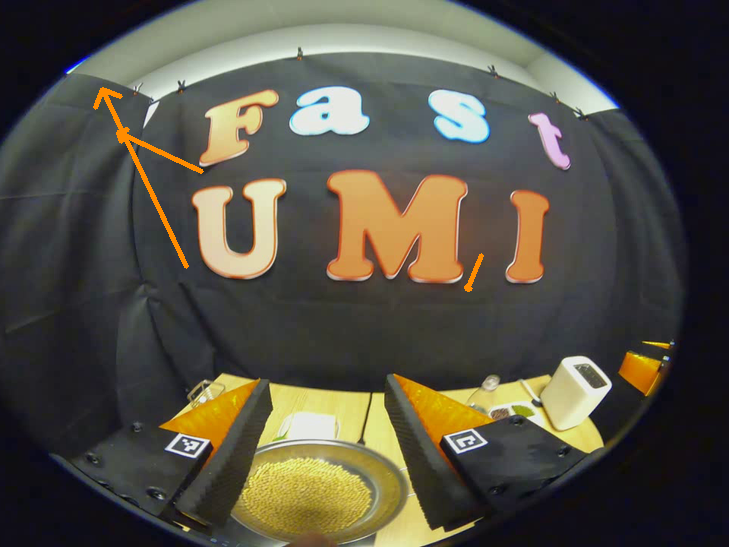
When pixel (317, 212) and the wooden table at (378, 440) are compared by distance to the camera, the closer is the wooden table at (378, 440).
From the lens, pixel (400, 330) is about 62.9 cm away.
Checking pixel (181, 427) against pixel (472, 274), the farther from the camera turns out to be pixel (472, 274).
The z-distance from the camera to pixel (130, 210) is 47.1 cm.
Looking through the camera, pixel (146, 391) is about 44.8 cm away.
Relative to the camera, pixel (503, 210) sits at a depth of 52.8 cm.
